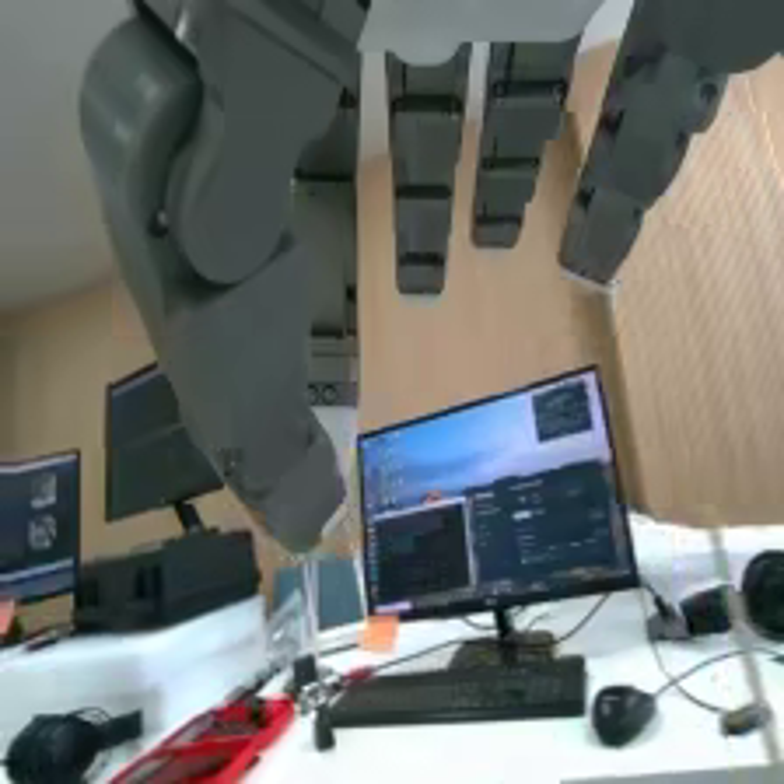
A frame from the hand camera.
**Question:** How long is the monitor @ (512, 498), measured along its longest visible side (millimetres)?
**Answer:** It measures roughly 522 millimetres.

**Question:** Which is further off, the monitor @ (512, 498) or the keyboard @ (558, 687)?
**Answer:** My answer is the monitor.

